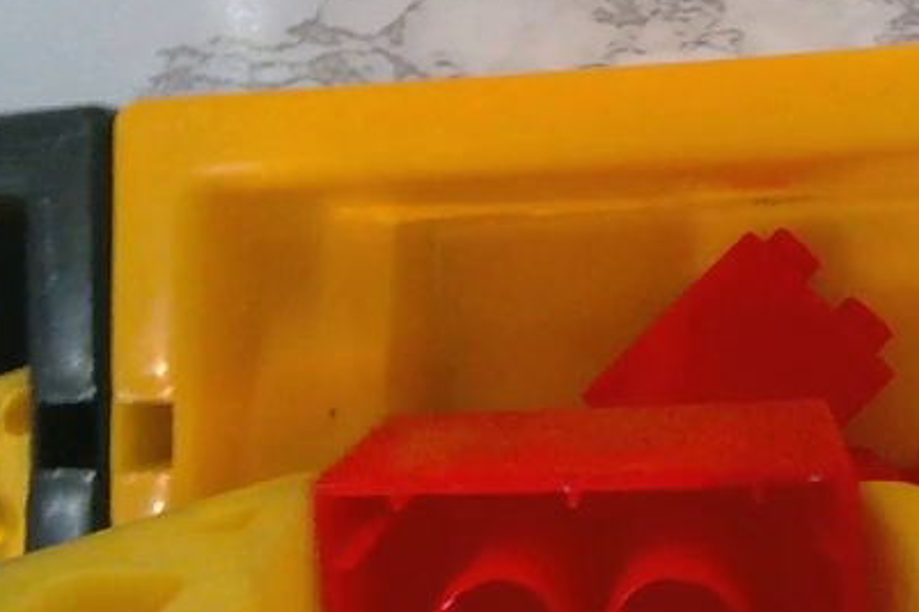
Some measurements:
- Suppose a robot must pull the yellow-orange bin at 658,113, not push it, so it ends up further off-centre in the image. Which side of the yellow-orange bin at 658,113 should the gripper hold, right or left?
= right
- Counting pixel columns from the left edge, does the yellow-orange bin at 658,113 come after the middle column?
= yes
